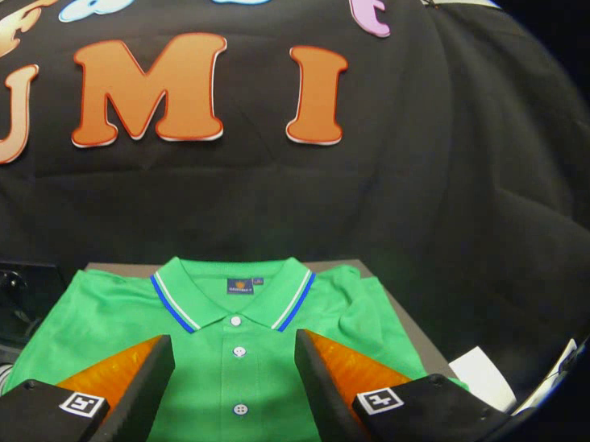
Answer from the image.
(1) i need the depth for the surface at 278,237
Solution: Looks like 73.1 cm.
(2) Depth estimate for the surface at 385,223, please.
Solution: Roughly 82.4 cm from the viewpoint.
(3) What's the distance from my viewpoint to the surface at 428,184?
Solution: I'd estimate 82.0 cm.
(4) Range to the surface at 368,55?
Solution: It's roughly 58.6 cm from the lens.
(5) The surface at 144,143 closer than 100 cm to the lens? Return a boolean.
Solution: True
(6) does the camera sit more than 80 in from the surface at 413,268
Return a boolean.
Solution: False
